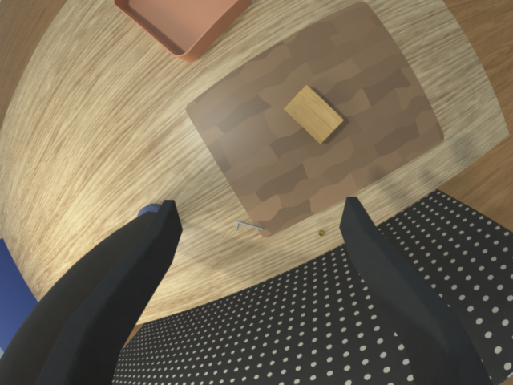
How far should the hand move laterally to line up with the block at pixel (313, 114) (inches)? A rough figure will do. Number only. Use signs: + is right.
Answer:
3
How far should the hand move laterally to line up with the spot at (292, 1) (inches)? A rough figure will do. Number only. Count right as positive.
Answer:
2
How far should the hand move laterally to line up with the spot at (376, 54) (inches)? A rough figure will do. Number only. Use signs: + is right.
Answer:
8
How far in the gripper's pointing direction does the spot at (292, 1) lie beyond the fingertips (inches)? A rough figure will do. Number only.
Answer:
14
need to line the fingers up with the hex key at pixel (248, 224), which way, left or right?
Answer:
left
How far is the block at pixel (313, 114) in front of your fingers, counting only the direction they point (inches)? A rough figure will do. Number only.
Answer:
10
